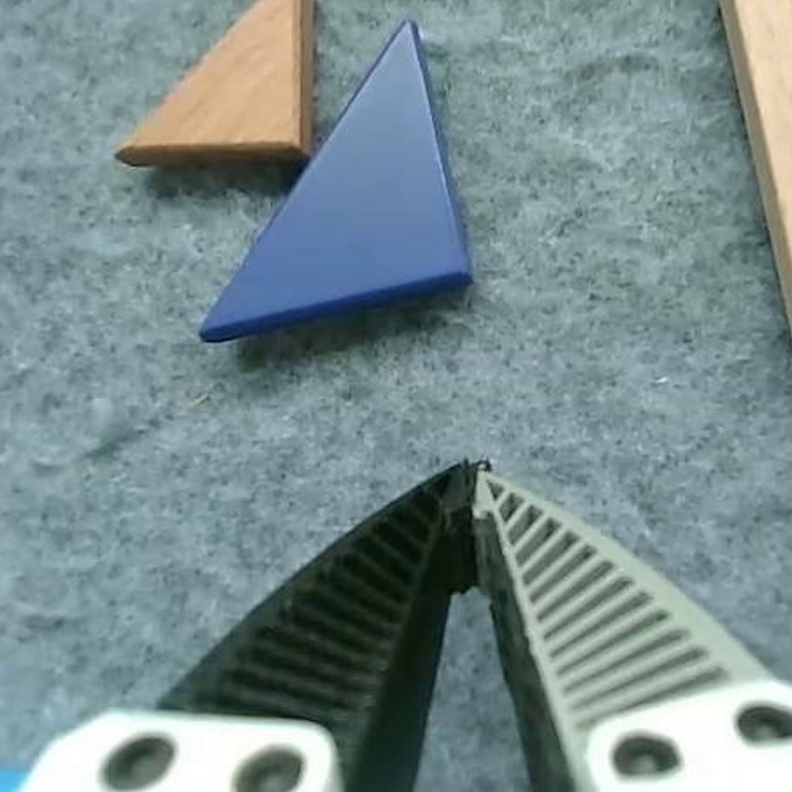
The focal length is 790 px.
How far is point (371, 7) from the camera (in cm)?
14.6
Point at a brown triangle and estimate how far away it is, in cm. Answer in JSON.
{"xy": [241, 106], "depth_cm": 13.7}
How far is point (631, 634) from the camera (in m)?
0.09
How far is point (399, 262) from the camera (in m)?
0.13
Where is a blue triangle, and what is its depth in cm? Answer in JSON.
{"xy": [366, 230], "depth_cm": 13.3}
